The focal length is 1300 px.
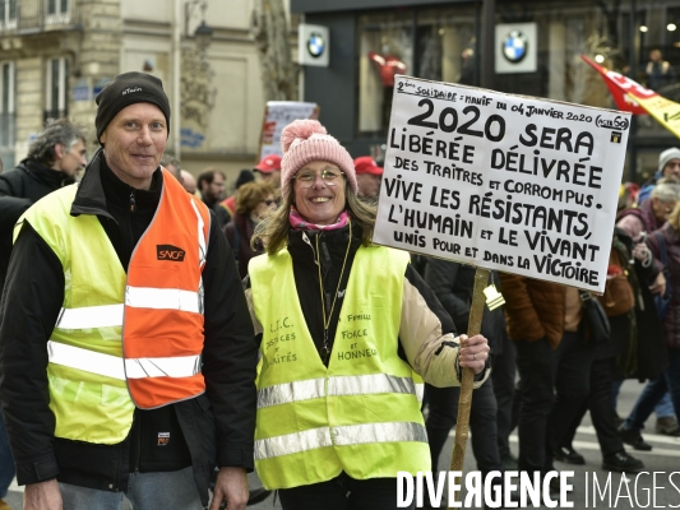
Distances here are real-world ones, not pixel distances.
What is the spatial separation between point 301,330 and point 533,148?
99cm

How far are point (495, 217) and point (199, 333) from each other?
110 cm

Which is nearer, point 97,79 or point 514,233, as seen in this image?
point 514,233

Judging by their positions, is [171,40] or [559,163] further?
[171,40]

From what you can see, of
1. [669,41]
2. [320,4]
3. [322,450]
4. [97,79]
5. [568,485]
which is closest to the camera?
[322,450]

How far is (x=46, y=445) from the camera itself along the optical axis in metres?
3.70

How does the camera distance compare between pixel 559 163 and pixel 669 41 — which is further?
pixel 669 41

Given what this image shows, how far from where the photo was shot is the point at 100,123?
4042 mm

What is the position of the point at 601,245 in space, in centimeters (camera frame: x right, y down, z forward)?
(88, -3, 438)

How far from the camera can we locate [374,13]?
24466 mm

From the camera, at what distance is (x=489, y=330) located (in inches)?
283

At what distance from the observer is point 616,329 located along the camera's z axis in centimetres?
866

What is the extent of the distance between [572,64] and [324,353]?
1843 cm

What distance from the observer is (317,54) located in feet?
81.9

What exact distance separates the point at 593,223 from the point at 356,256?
0.81m

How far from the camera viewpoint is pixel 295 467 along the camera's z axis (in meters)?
4.27

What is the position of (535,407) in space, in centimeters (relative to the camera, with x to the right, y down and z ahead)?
(114, 89, 753)

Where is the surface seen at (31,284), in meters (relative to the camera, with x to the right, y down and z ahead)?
(-0.90, 0.09, 3.78)

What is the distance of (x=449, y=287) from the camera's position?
7.08m

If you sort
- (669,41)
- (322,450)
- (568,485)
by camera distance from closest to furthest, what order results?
(322,450) < (568,485) < (669,41)

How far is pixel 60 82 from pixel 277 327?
110ft

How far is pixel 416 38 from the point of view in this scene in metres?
23.9

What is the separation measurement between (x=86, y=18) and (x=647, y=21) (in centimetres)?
1838
